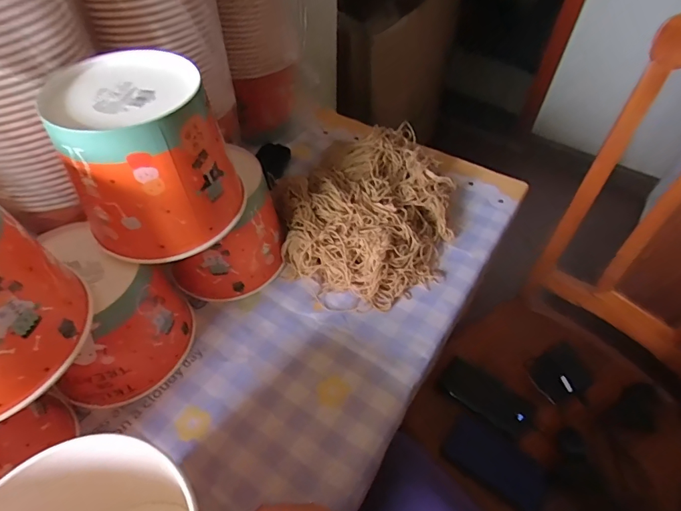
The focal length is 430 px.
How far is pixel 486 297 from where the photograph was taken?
931 mm

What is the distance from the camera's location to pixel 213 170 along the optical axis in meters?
0.40

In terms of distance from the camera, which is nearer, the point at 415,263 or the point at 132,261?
the point at 132,261

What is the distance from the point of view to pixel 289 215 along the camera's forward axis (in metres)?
0.58

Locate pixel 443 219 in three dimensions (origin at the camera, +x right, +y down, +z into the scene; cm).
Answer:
(14.1, -5.0, 58.8)

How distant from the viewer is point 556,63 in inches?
58.03

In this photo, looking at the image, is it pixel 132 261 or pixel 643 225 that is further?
pixel 643 225

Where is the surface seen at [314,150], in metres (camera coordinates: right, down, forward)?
(-0.048, -0.191, 0.774)

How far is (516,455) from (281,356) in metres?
0.46

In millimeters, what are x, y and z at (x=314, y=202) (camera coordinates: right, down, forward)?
(-35, -71, 570)

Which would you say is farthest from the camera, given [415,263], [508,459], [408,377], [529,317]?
[529,317]

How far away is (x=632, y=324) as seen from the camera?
80.6 centimetres

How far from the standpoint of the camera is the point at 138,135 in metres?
0.33

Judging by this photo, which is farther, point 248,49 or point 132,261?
point 248,49

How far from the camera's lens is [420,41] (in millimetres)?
1395

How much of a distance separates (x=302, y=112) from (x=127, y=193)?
18.45 inches

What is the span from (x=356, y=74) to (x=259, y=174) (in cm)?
79.4

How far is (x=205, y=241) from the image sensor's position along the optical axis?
0.42 m

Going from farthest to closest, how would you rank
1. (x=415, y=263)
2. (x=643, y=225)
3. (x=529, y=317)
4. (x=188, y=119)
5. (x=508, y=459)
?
(x=529, y=317) → (x=643, y=225) → (x=508, y=459) → (x=415, y=263) → (x=188, y=119)

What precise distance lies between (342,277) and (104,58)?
1.125ft

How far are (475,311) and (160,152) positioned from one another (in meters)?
0.77

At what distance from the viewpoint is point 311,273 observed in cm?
56.3

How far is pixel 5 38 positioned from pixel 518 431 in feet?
2.73
